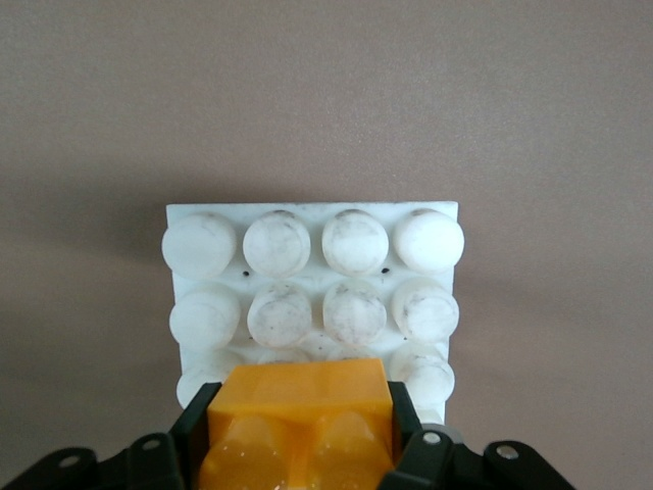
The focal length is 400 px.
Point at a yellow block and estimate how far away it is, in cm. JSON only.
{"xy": [293, 426], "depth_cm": 13.0}
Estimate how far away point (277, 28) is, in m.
0.161
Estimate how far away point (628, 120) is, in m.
0.177
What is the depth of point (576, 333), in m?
0.198
